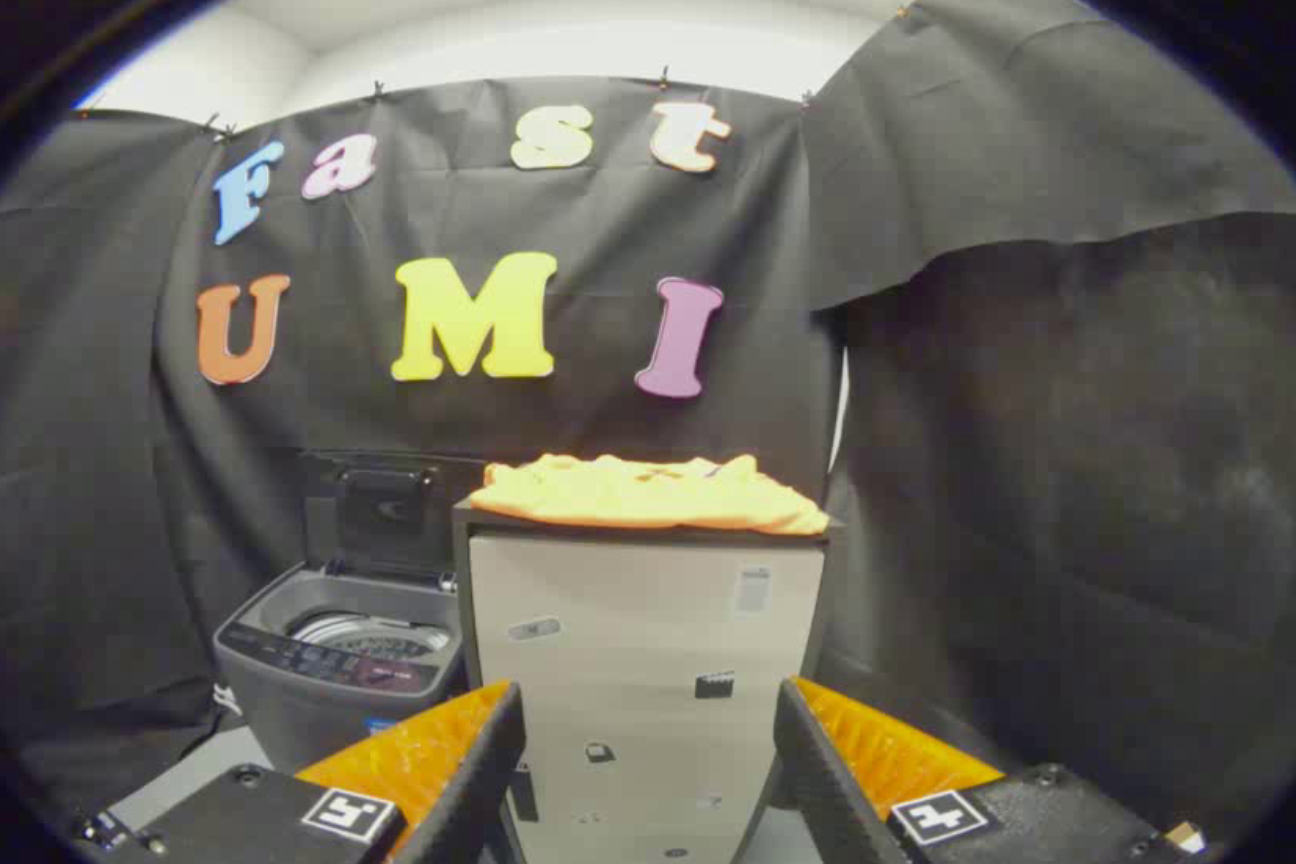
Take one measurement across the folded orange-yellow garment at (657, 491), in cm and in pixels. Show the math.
True size ≈ 36.6 cm
Endpoints: (483, 485), (809, 497)
Size in the image = √((809 − 483)² + (497 − 485)²) = 326 px
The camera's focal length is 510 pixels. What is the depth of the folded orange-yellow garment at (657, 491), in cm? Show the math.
Depth = focal length × true size / size in the image = 510 × 36.6 / 326 = 57.3 cm
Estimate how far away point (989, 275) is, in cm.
56.8
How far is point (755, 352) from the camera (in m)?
1.041
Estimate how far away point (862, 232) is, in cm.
80.9
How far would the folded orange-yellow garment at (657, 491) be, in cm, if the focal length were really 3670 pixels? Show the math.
Depth = focal length × true size / size in the image = 3670 × 36.6 / 326 = 412.0 cm
